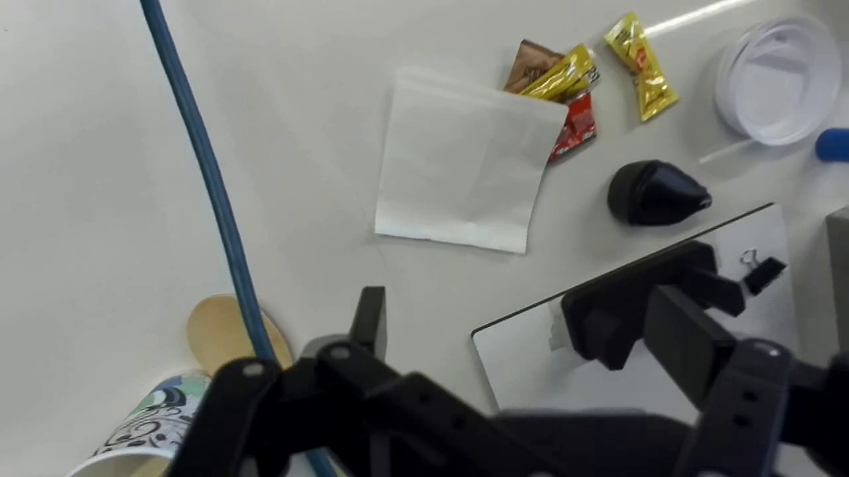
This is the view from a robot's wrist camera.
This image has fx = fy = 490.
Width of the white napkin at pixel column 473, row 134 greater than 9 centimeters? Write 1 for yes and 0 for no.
1
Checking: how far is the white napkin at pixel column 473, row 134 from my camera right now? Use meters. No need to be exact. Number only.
0.35
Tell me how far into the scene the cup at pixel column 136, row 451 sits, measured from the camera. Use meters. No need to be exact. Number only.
0.25
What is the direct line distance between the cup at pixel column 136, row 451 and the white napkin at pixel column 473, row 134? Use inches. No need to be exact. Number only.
11
